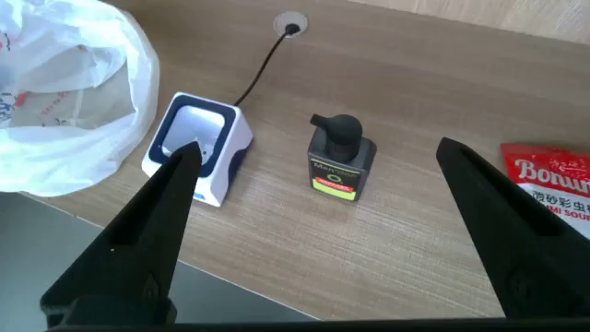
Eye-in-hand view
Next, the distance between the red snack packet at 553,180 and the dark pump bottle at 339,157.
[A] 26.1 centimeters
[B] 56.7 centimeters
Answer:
[A] 26.1 centimeters
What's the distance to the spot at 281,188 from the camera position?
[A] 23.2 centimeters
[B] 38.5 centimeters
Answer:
[B] 38.5 centimeters
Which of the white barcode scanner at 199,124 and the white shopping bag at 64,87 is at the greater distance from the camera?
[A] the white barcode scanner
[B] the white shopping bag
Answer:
[B] the white shopping bag
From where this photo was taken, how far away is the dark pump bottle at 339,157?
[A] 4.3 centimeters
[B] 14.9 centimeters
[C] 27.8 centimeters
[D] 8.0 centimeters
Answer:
[C] 27.8 centimeters
